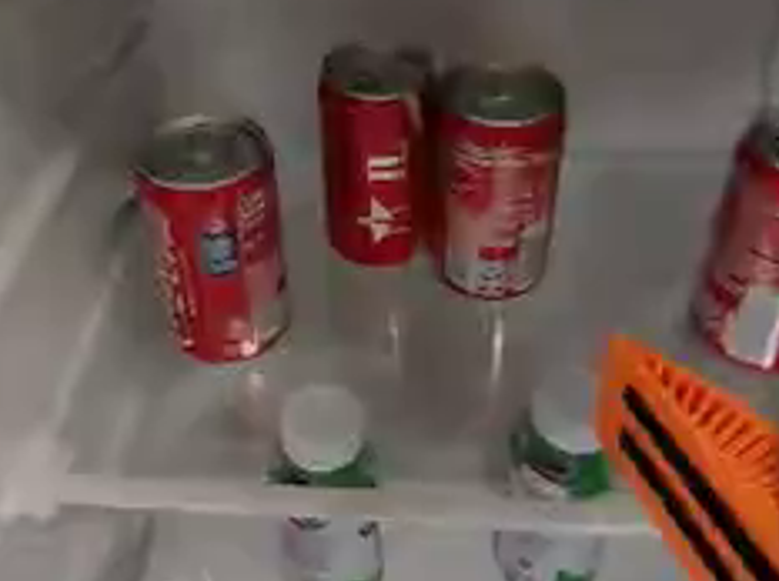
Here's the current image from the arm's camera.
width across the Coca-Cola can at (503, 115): 2.0 inches
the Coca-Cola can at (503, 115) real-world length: 4.2 inches
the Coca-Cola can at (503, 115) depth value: 13.2 inches
